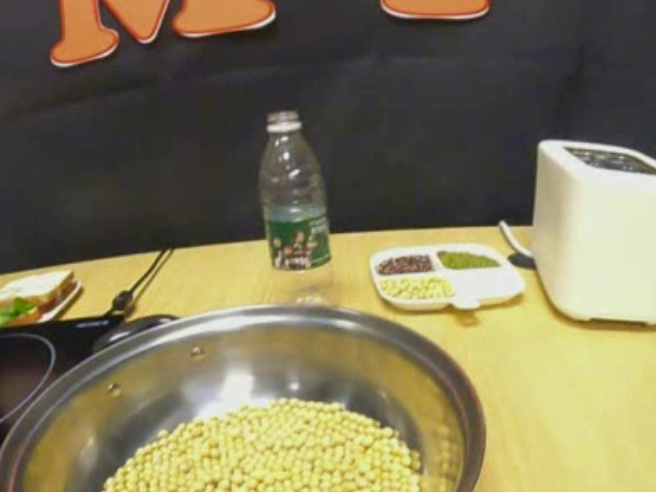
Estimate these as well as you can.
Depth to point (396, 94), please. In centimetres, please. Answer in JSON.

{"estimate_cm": 76.9}

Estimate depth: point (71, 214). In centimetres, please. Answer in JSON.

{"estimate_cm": 82.1}

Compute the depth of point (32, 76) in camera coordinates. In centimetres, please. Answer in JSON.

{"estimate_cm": 72.5}

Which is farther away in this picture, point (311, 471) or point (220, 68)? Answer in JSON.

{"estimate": "point (220, 68)"}

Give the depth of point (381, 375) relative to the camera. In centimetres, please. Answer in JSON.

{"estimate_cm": 31.7}

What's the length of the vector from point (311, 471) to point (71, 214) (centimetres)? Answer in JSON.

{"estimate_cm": 72.0}

